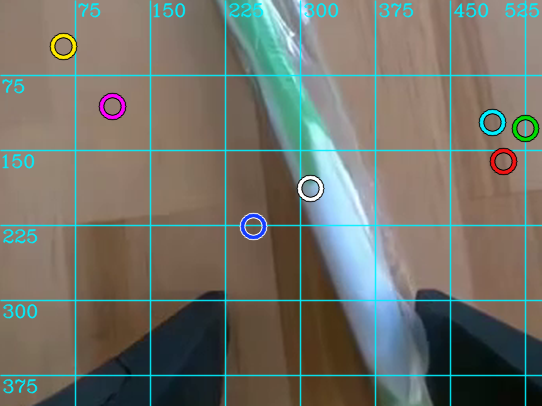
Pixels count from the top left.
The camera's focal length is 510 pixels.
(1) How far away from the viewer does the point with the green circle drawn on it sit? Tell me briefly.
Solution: 0.096 meters, roughly.
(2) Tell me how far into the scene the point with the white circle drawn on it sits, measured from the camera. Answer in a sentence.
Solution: I'd estimate 0.091 meters.
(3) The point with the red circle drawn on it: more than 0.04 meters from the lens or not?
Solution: yes
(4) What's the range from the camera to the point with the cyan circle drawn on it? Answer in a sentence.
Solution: The point with the cyan circle drawn on it sits about 0.095 meters away.
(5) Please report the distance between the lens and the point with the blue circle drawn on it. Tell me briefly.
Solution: Estimated at 0.093 meters.
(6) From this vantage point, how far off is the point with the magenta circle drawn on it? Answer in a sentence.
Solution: Its depth is about 0.091 meters.
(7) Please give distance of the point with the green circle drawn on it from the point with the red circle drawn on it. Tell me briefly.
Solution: 0.008 meters or so.
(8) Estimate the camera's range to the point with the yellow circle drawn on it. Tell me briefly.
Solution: Roughly 0.090 meters from the viewpoint.
